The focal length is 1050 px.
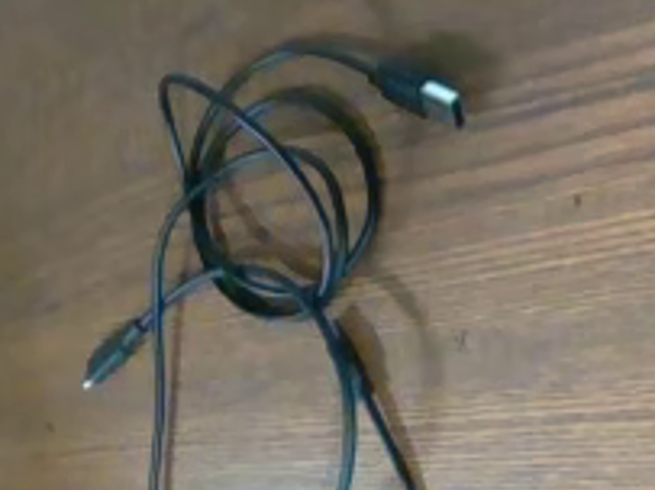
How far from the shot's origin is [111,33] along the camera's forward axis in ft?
1.388

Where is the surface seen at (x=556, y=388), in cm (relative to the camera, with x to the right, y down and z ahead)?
(6.5, 4.2, 30.7)

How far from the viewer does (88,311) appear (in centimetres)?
43.0

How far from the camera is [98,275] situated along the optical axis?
1.396 feet

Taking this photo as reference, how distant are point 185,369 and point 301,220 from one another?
0.256 feet

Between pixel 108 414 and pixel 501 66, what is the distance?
0.212 meters

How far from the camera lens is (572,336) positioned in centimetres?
30.5

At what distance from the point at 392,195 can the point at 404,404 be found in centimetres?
6.7

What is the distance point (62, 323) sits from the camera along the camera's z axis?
44.0 cm

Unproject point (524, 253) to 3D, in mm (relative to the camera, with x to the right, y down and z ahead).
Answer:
(56, 3, 314)

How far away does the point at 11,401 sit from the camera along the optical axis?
461mm

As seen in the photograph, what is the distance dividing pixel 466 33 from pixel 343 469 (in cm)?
14.3

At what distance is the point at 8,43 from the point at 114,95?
0.076 m

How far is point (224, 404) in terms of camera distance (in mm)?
384

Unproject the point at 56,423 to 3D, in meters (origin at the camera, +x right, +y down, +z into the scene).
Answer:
(-0.118, 0.078, 0.441)

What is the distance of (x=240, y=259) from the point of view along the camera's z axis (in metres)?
0.379

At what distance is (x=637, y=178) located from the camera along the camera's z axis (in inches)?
11.62
